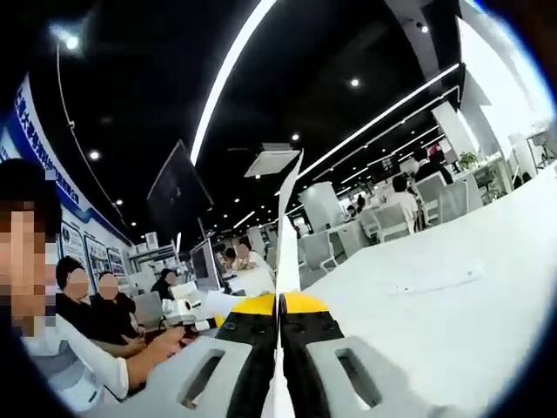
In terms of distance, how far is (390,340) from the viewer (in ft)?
0.780

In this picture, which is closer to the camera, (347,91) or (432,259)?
(432,259)

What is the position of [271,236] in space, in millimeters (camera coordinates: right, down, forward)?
(-254, 788, 5850)

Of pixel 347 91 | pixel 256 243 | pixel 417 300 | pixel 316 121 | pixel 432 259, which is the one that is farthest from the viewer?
pixel 256 243

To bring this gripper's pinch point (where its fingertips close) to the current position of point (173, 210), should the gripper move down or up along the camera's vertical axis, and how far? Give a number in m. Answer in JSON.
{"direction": "up", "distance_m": 0.064}

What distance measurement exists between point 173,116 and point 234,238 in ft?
14.381

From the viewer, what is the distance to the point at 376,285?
52.5cm

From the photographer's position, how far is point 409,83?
2.401 metres

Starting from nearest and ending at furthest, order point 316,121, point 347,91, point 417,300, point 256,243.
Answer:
point 417,300
point 347,91
point 316,121
point 256,243

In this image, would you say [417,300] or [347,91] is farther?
[347,91]

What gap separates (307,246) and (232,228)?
3.650 meters

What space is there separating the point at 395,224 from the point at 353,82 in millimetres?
2101

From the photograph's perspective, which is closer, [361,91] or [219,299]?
[219,299]

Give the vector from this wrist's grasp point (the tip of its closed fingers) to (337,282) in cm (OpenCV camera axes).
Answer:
(24.5, 25.6, 60.9)

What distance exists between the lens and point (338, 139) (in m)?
4.299

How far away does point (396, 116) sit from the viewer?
379.0cm

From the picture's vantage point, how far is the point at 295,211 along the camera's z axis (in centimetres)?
648.1

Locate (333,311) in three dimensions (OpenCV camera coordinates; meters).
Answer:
(0.169, 0.307, 0.489)

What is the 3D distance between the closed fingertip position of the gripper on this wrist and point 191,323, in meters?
0.390

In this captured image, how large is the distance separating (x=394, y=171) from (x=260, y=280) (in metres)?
2.655

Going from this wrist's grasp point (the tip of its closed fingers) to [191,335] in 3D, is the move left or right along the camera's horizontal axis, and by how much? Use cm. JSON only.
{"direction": "left", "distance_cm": 22.9}

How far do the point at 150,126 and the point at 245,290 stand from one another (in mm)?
2566

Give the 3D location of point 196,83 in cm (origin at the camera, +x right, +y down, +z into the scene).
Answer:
(-100.3, -156.0, 164.7)

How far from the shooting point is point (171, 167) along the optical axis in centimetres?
80.5

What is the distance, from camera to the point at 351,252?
3597mm

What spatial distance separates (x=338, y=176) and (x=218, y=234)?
4.814 meters

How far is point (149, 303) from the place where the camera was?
1748 millimetres
